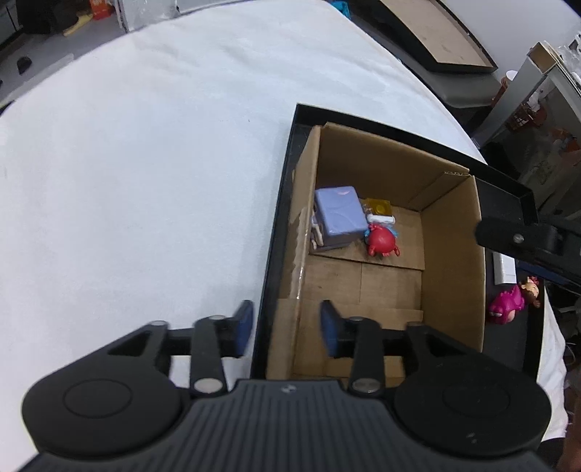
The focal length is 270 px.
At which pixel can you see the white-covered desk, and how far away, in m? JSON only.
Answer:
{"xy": [145, 163], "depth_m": 0.260}

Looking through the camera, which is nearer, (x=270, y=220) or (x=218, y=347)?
(x=218, y=347)

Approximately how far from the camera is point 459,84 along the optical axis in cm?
44.2

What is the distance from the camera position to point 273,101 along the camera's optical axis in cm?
30.9

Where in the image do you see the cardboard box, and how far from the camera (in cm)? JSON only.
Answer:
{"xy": [454, 254], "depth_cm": 20.8}

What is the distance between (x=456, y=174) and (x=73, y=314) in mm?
387

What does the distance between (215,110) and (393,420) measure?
0.336 meters

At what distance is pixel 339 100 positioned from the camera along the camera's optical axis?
0.324 metres

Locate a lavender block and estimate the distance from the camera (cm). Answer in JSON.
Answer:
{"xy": [340, 211], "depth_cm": 21.3}

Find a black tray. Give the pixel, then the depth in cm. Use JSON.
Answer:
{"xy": [279, 203], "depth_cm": 24.4}

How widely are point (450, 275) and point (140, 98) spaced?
41.6 cm

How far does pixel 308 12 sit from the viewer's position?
1.288 ft

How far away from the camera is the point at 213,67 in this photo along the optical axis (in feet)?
1.040

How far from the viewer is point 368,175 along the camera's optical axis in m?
0.229

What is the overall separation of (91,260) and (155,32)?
0.420m

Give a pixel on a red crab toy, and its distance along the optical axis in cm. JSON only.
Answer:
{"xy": [381, 241], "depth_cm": 23.1}

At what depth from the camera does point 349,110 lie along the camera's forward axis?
1.052 feet

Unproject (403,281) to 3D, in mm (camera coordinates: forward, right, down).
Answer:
(253, 117, 39)

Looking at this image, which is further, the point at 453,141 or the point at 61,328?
the point at 453,141

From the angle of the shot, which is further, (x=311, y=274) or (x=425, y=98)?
(x=425, y=98)

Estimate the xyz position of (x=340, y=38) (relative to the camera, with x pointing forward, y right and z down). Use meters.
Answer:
(0.374, 0.094, -0.364)

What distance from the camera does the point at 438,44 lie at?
1.488ft
